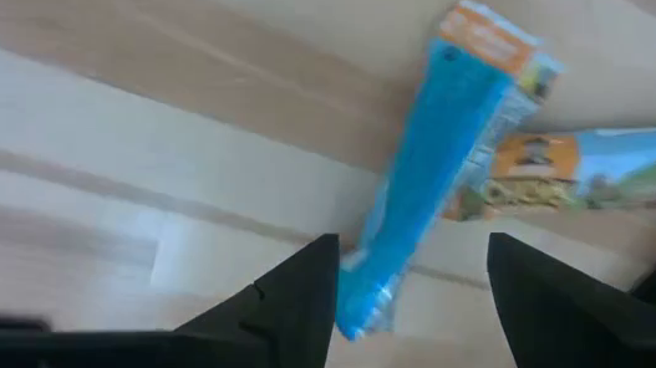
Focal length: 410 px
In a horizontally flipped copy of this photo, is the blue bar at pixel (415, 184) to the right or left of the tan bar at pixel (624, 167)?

right

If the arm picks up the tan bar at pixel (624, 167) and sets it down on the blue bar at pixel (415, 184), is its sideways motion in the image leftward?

yes

